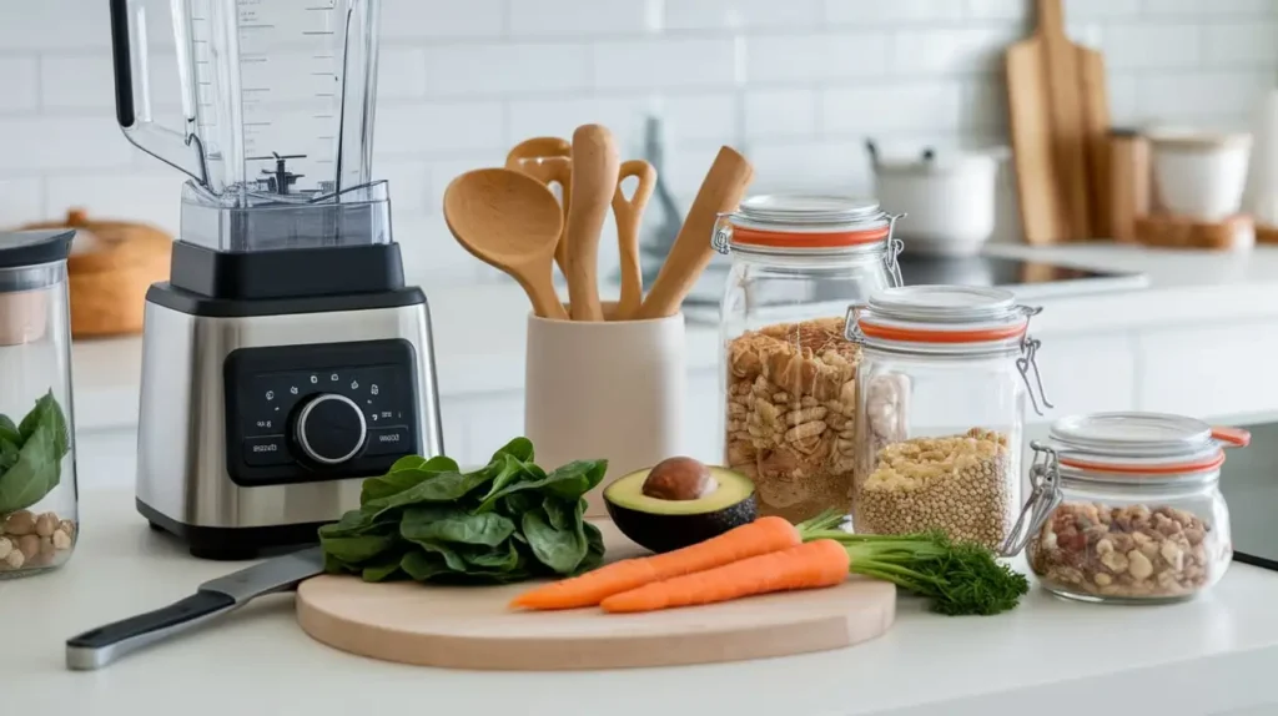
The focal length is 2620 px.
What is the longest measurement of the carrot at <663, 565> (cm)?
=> 17.2
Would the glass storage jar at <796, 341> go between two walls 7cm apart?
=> no
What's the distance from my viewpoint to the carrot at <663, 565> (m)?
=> 1.521
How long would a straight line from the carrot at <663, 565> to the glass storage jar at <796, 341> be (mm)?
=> 237
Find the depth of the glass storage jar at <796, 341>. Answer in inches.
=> 66.8
